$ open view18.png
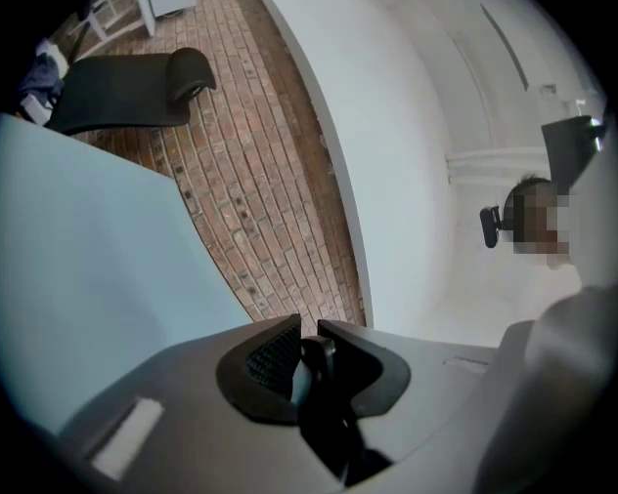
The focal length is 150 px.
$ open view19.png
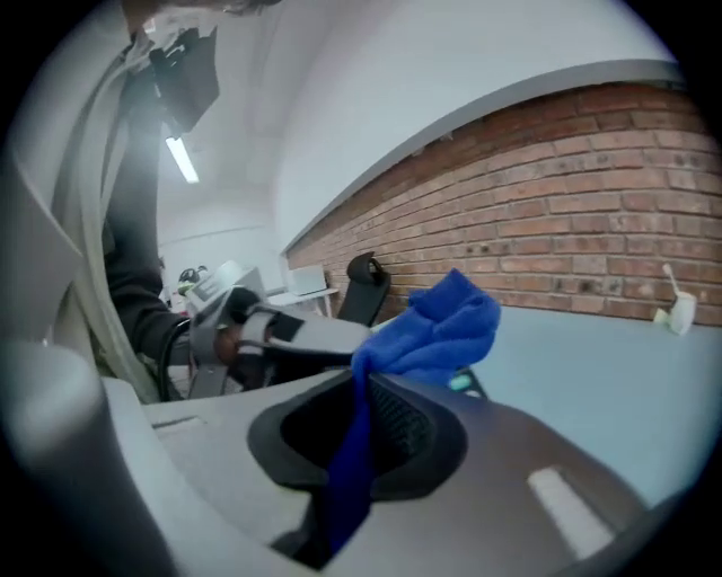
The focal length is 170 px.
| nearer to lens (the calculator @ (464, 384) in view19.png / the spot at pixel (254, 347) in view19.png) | The spot at pixel (254, 347) in view19.png. |
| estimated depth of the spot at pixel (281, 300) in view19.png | 153.1 centimeters. |
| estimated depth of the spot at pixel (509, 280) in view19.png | 48.5 centimeters. |
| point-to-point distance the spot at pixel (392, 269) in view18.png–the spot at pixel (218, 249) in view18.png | 98.6 centimeters. |
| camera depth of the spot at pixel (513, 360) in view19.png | 26.9 centimeters. |
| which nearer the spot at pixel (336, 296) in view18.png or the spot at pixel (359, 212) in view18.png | The spot at pixel (359, 212) in view18.png. |
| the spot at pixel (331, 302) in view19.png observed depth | 169.2 centimeters. |
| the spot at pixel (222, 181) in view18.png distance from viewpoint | 51.8 centimeters. |
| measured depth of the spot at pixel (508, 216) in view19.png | 44.2 centimeters. |
